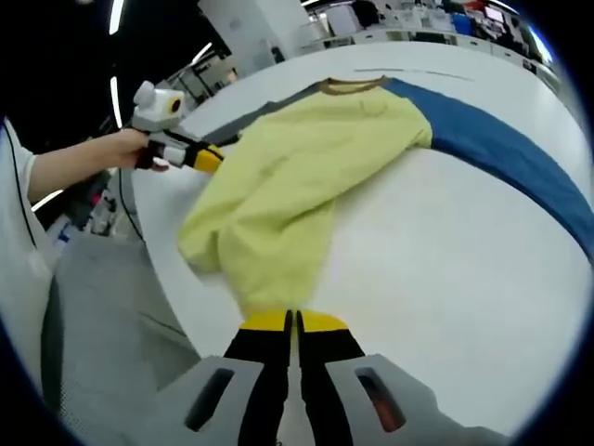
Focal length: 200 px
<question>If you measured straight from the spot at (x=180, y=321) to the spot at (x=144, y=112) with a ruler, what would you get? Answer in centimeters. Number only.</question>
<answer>28</answer>
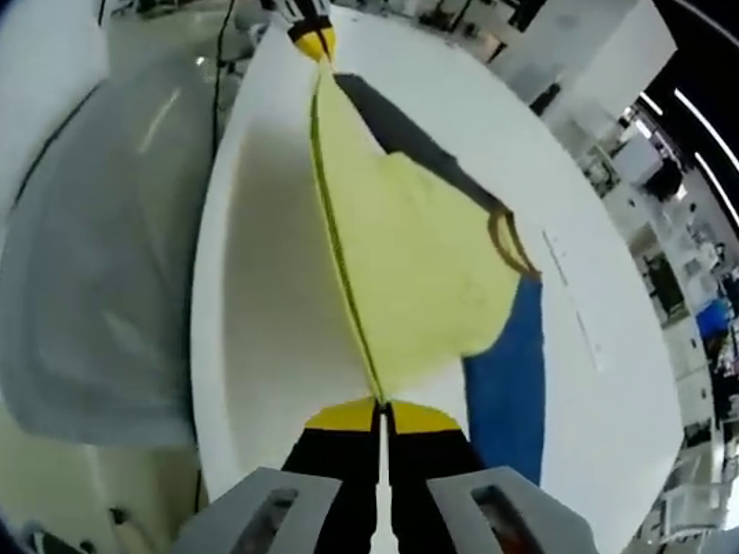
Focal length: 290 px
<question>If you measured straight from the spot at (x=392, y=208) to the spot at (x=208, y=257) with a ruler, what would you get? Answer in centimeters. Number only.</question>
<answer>23</answer>
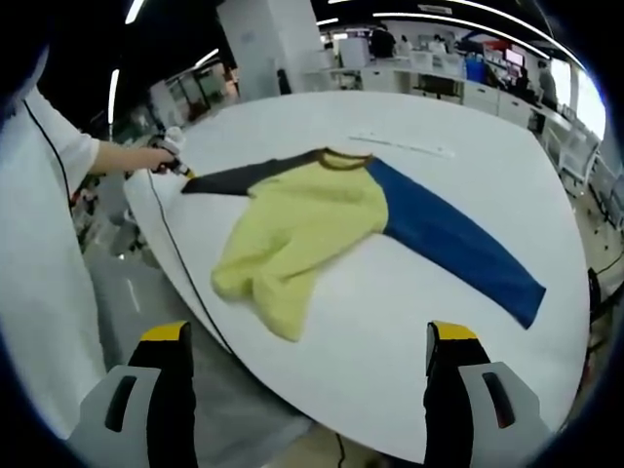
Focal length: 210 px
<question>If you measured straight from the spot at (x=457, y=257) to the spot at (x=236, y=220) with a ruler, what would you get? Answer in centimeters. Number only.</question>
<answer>41</answer>
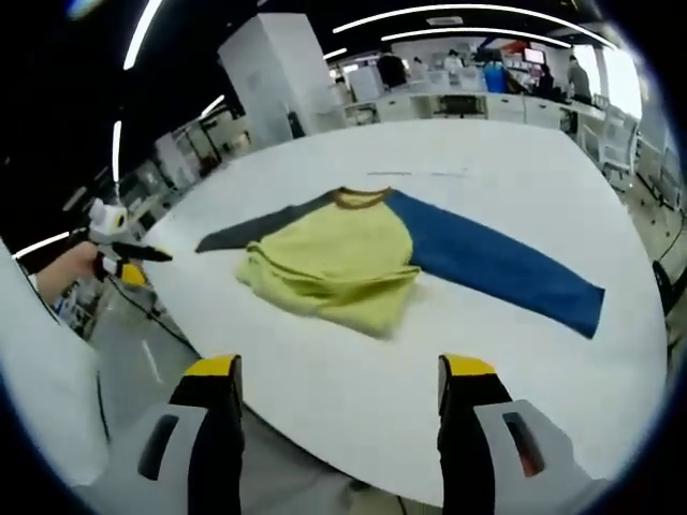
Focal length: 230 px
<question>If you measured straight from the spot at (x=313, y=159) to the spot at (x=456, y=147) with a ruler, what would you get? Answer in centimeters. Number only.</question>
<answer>54</answer>
